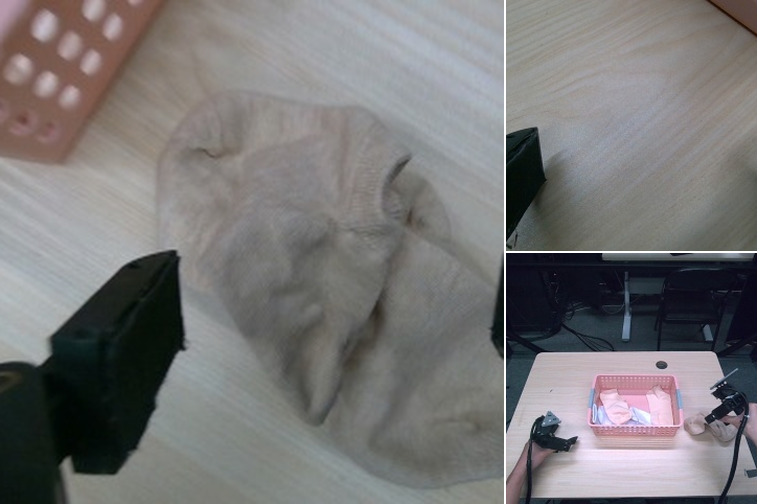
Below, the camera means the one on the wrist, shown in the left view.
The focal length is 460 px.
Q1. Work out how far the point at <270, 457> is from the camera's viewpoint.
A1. Looks like 19.2 cm.

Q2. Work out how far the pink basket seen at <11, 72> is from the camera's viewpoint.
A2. Looks like 13.7 cm.

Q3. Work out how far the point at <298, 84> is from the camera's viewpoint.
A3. Looks like 18.3 cm.

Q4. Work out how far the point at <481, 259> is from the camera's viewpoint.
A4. Looks like 17.7 cm.

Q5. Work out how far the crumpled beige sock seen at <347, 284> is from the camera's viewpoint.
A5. Looks like 17.5 cm.

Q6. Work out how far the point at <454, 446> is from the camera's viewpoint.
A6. Looks like 17.5 cm.

